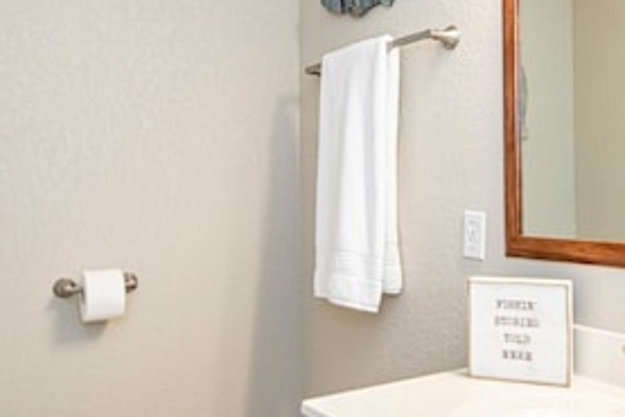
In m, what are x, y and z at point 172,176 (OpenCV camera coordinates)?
(-0.43, -0.10, 2.06)

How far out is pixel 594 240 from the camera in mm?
1249

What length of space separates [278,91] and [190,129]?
0.34 meters

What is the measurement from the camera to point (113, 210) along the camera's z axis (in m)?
1.98

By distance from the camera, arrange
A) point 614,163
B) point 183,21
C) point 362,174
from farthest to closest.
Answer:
point 183,21 → point 362,174 → point 614,163

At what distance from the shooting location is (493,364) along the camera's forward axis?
4.23 ft

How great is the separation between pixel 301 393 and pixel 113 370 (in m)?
0.64

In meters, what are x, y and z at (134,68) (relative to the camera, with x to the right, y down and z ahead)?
(-0.54, -0.43, 2.00)

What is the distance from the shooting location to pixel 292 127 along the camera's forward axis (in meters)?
2.26

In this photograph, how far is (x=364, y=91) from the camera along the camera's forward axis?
1.74 m

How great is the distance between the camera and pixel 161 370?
2.06m

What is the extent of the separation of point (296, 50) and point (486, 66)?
3.07 feet

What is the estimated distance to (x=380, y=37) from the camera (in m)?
1.76

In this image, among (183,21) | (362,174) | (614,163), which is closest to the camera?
(614,163)

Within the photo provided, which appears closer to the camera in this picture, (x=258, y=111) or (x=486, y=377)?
(x=486, y=377)

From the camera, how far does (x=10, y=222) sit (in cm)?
185

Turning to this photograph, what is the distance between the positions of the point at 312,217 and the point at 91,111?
0.77 meters

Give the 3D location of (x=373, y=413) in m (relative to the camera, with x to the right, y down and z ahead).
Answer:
(0.11, 0.34, 1.10)

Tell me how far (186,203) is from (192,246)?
0.46 feet

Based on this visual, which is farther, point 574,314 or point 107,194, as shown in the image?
point 107,194

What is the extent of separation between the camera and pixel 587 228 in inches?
49.9

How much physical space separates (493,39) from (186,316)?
1.27 m

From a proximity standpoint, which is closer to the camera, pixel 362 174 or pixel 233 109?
pixel 362 174
